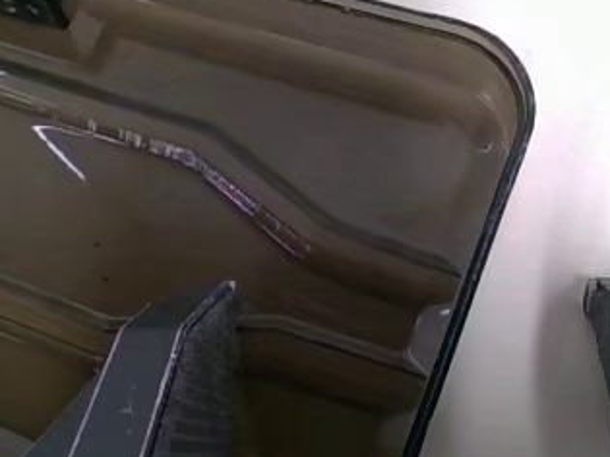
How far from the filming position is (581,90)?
113 mm

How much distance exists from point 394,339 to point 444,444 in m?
0.015

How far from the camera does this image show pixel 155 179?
110 millimetres

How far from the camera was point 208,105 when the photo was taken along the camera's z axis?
11.4cm

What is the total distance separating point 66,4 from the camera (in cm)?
12.4

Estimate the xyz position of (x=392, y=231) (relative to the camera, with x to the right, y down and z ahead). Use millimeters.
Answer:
(12, 0, 104)

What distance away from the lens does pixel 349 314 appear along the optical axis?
0.332ft

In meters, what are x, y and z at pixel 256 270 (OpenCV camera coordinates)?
(-0.007, 0.006, 0.104)

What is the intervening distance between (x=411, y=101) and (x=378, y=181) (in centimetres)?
1.3

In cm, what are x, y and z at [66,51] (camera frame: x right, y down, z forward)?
(-3.7, -2.8, 12.1)

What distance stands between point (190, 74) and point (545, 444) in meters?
0.072

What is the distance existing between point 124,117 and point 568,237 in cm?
6.6

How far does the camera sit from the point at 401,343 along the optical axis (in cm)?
10.0

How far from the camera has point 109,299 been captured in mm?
105

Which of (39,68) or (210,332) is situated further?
(39,68)

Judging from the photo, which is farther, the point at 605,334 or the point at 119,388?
the point at 605,334

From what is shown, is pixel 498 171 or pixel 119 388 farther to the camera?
pixel 498 171

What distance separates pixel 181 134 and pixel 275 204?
18 mm

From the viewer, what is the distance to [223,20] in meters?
0.119

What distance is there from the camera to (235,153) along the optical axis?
0.361 feet

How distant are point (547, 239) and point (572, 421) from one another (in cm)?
2.5
